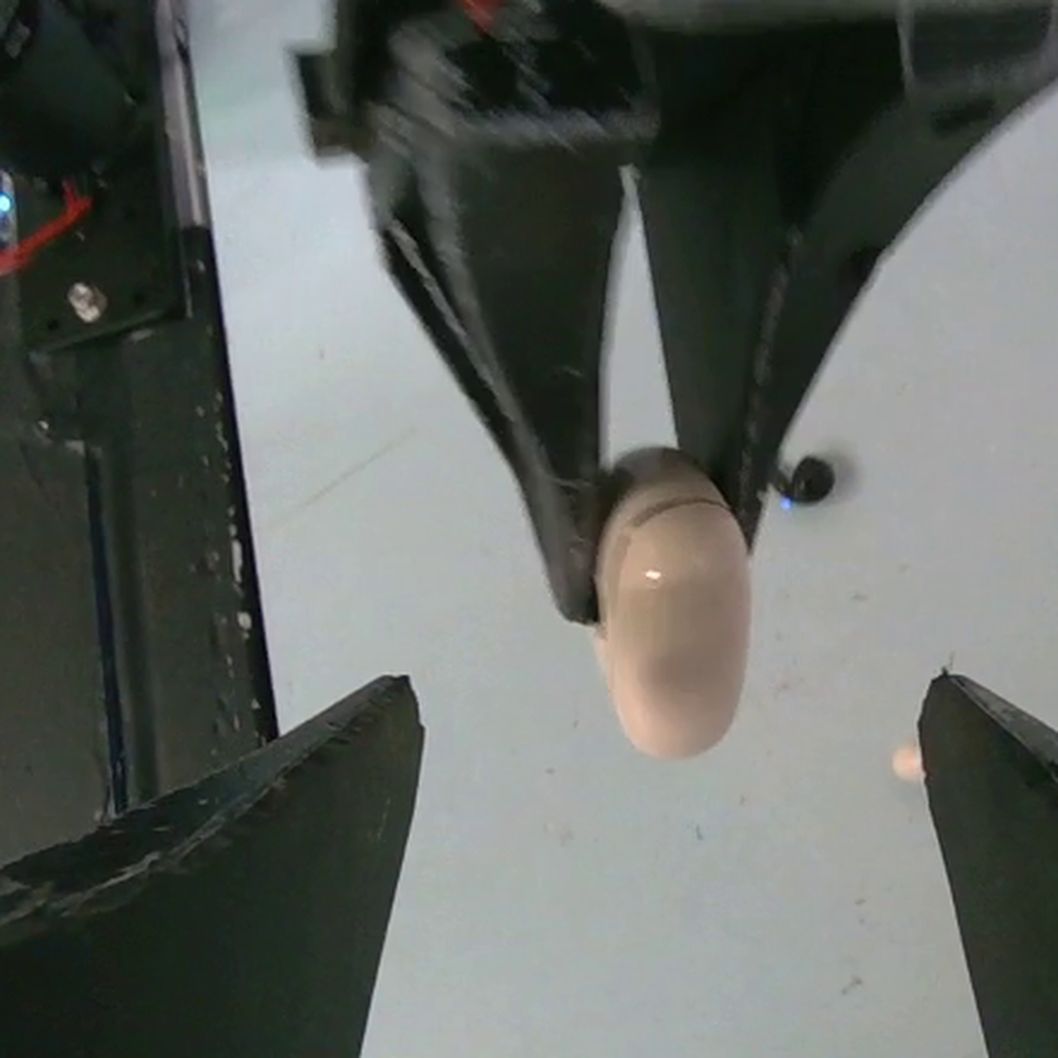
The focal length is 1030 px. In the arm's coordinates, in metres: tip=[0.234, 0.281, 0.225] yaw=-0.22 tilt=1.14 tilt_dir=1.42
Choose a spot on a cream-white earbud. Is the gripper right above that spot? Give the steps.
Cream-white earbud: pixel (676, 551)
Where the gripper would land: (692, 717)
Gap right in the image ≈ -0.001 m
Gap up in the image ≈ 0.024 m
Image right, in the arm's axes = (cos(yaw), sin(yaw)) = (cos(-0.22), sin(-0.22)) = (0.976, -0.218)
Image up, in the arm's axes = (-sin(yaw), cos(yaw)) = (0.218, 0.976)
Move = gap right × image right + gap up × image up = -0.001 × (0.976, -0.218) + 0.024 × (0.218, 0.976) = (0.004, 0.024) m
Target = tip + move = (0.234, 0.281) + (0.004, 0.024) = (0.238, 0.305) m
Distance to move = √(0.004² + 0.024²) = 0.024 m
Lined up (within 0.02 m)? 0.024 ≥ 0.02, so no
